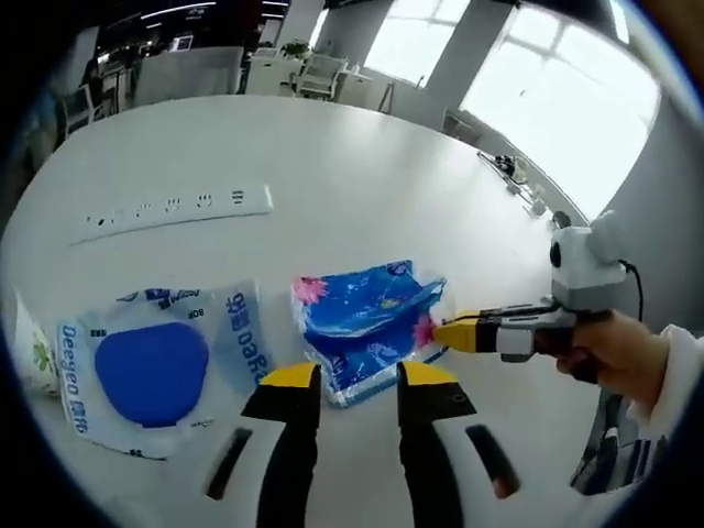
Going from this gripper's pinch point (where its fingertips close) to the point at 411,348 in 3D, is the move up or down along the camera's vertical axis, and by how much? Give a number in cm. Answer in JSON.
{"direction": "down", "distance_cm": 2.7}

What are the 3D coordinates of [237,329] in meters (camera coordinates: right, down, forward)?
(-0.085, 0.047, 0.141)

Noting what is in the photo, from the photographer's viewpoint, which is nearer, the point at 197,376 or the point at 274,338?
the point at 197,376

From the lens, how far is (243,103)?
46.7 cm

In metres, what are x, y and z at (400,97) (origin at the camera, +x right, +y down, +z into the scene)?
(0.549, -2.159, 2.463)

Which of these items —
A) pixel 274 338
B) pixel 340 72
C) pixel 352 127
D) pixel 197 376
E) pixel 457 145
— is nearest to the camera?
pixel 197 376

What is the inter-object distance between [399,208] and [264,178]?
0.20m

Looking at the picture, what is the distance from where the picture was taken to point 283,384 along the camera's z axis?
0.241 feet

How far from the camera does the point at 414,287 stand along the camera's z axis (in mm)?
215

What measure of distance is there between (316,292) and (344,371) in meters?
0.07

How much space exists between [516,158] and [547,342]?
1.46m

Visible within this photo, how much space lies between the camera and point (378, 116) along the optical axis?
739 millimetres

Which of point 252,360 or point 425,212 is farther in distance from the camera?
point 425,212

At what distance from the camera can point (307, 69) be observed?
2.04m

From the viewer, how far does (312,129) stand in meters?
0.45

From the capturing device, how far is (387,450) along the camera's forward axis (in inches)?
5.17

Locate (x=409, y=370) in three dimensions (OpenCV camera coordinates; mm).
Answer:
(24, 51, 100)

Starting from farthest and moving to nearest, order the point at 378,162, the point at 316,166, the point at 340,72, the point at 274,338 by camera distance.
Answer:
the point at 340,72
the point at 378,162
the point at 316,166
the point at 274,338

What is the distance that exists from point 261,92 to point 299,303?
2968 millimetres

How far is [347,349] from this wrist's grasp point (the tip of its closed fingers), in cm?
4.9

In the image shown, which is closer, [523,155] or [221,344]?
[221,344]

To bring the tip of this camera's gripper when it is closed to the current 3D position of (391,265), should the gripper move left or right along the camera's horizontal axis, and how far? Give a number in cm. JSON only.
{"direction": "right", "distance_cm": 3.5}

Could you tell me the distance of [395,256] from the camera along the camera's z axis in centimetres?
26.8

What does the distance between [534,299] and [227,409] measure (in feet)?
1.51

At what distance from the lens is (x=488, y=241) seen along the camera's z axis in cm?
38.8

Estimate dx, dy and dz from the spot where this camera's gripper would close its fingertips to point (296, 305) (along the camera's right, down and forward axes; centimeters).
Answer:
(-4.6, -1.7, 5.0)

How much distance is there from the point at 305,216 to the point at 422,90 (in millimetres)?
2893
